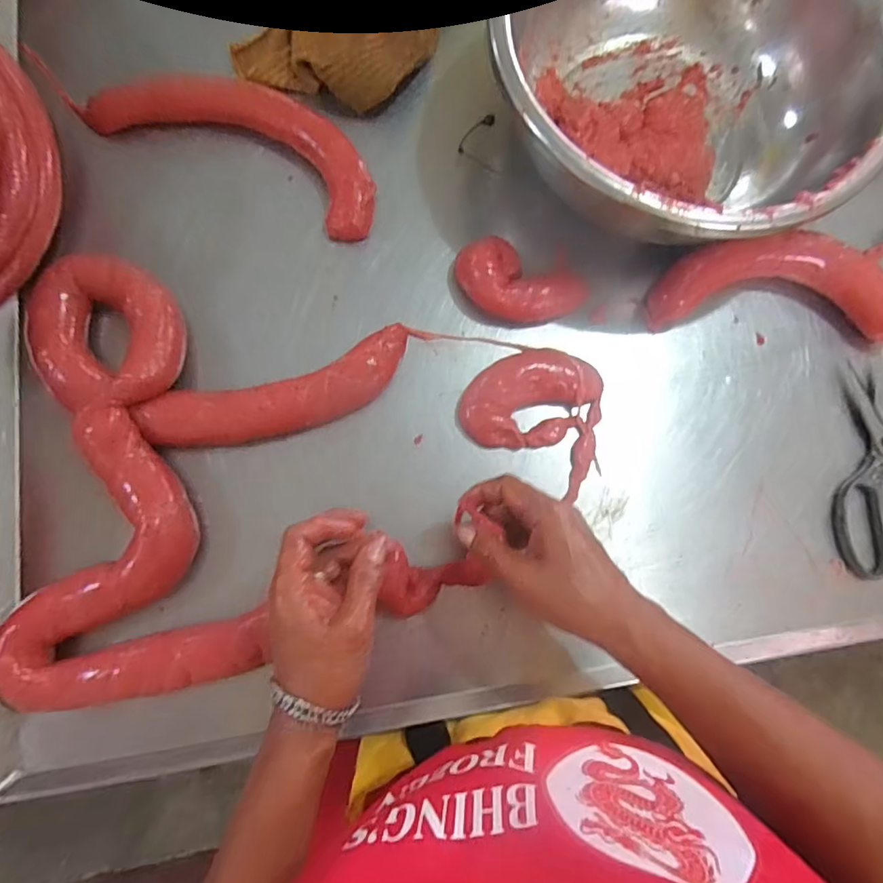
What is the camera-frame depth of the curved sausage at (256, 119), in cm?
49.5
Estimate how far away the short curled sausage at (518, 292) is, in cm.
48.6
